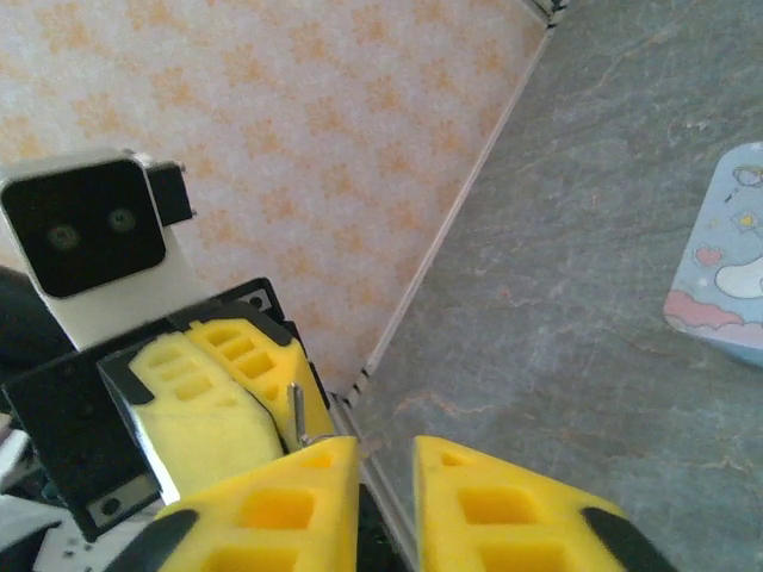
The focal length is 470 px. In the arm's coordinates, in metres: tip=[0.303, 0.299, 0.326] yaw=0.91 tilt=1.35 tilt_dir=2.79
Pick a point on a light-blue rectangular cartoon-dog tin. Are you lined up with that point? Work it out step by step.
Light-blue rectangular cartoon-dog tin: at (713, 304)
Spot straight below the gripper: right of the picture
Error right in the picture ≈ 0.022 m, ignoring height (the point only appears left of the landing spot because of the viewpoint)
Error up in the picture ≈ 0.138 m
Picture right, in the arm's axes = (cos(yaw), sin(yaw)) = (cos(0.91), sin(0.91)) = (0.614, 0.790)
Picture up, in the arm's axes = (-sin(yaw), cos(yaw)) = (-0.790, 0.614)
Move = error right * picture right + error up * picture up = 0.022 * (0.614, 0.790) + 0.138 * (-0.790, 0.614) = (-0.096, 0.102) m
New position = tip + move = (0.303, 0.299) + (-0.096, 0.102) = (0.207, 0.401) m
Distance to move = sqrt((-0.096)^2 + 0.102^2) = 0.140 m
Lined up (within 0.02 m)? 0.140 >= 0.02, so no
